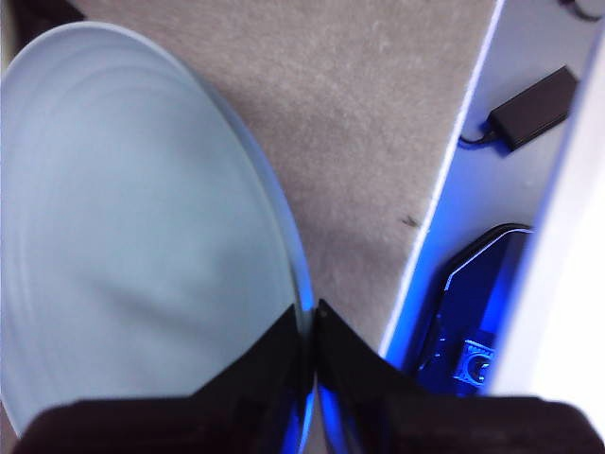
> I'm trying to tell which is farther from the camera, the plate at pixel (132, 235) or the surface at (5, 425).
surface at (5, 425)
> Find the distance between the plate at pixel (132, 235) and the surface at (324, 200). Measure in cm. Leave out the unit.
10.2
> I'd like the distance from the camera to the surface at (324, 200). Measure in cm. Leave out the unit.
24.0
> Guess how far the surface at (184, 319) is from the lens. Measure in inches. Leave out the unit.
7.0
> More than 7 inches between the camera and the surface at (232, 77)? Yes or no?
yes
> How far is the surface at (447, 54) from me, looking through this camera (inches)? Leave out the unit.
9.4
